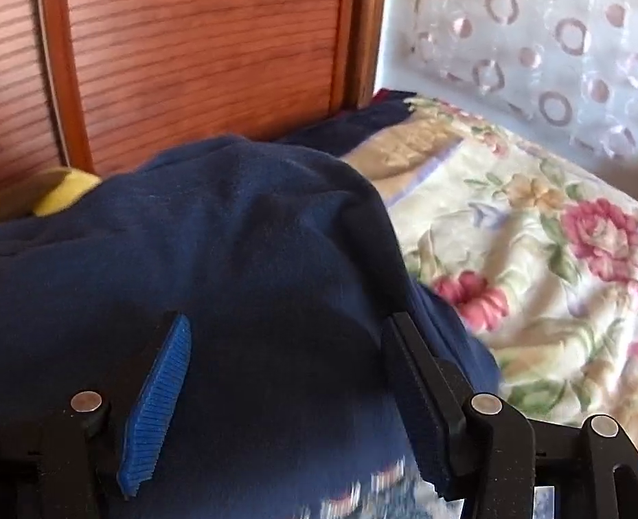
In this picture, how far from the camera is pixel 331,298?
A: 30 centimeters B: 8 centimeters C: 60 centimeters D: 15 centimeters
D
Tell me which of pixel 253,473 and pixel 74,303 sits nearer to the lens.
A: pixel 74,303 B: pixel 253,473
B
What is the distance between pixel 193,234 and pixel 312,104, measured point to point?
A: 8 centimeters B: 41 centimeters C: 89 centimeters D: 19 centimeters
C
